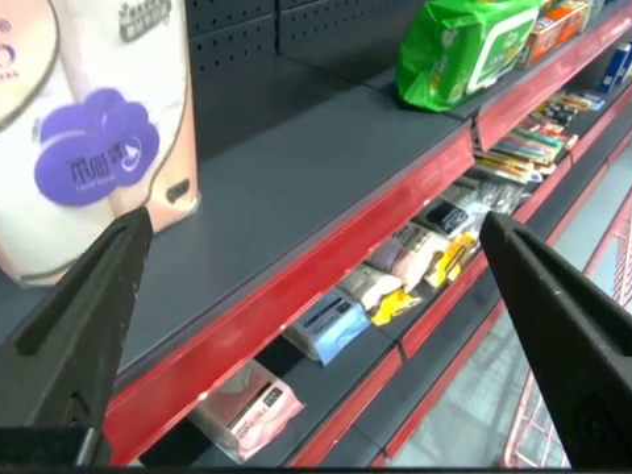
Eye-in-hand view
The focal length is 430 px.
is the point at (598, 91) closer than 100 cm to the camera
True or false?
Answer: False
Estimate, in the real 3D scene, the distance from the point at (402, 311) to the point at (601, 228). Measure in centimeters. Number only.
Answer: 141.0
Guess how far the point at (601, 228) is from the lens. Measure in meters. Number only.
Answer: 1.825
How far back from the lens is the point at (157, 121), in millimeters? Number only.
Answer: 278
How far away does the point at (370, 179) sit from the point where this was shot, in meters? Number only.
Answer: 0.398
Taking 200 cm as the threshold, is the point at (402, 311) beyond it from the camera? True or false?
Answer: False
